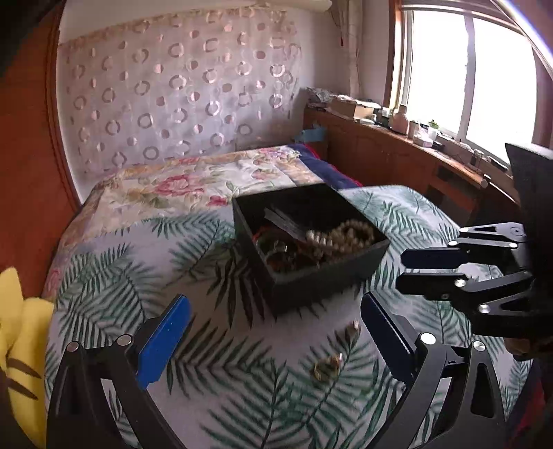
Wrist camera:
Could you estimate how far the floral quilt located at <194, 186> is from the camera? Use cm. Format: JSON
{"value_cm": 96.2}
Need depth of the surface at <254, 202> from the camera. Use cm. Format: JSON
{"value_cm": 24.3}
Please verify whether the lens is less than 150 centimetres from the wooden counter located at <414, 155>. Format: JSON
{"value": true}
